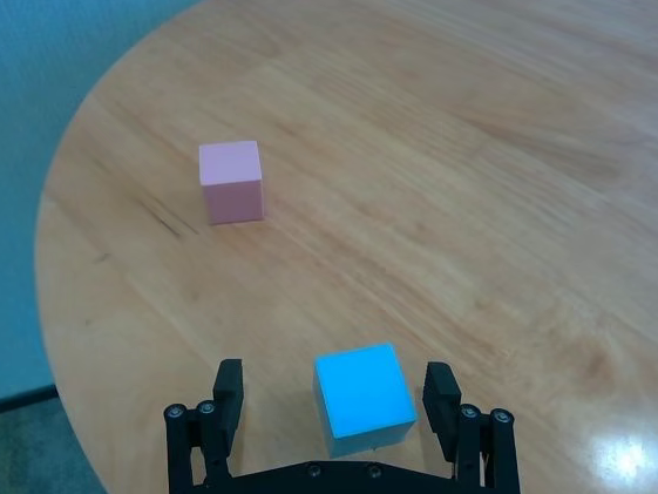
Query: So how far away from us is the spot at 357,36 in this picture in mm?
Result: approximately 375 mm
Query: What distance separates the spot at 404,195 from the spot at 413,394 in mm?
Result: approximately 117 mm
Query: Depth order question: does the spot at 528,5 come after the spot at 321,257 going away from the camera? (Y/N)
Result: Y
Query: Which is closer to where the photo was taken from, the spot at 404,195 or the spot at 413,394?
Result: the spot at 413,394
Query: Along the viewing direction, how far away is the spot at 507,211 in mm?
Result: approximately 264 mm
Query: Camera-to-spot at 197,225 range in mm?
Result: approximately 246 mm
